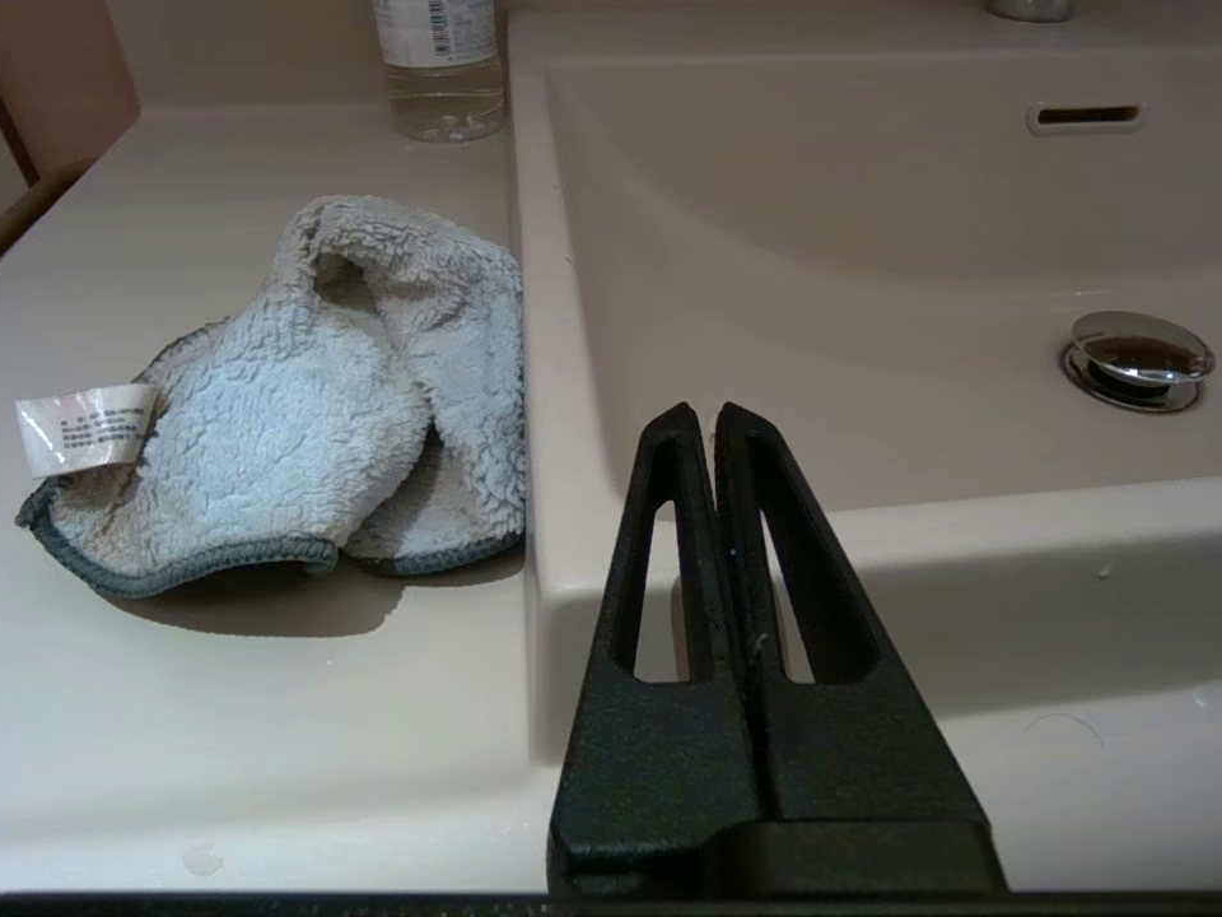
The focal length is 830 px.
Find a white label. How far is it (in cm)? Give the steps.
Location: (87, 426)
Endpoints: (24, 441), (149, 420)
Apparent size = sqrt((149 - 24)^2 + (441 - 420)^2) = 127 px
Real size ≈ 3.0 cm
Depth = focal length * real size / apparent size = 830 * 3.0 / 127 = 19.6 cm
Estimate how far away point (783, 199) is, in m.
0.435
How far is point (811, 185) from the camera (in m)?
0.434
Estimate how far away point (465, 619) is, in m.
0.216
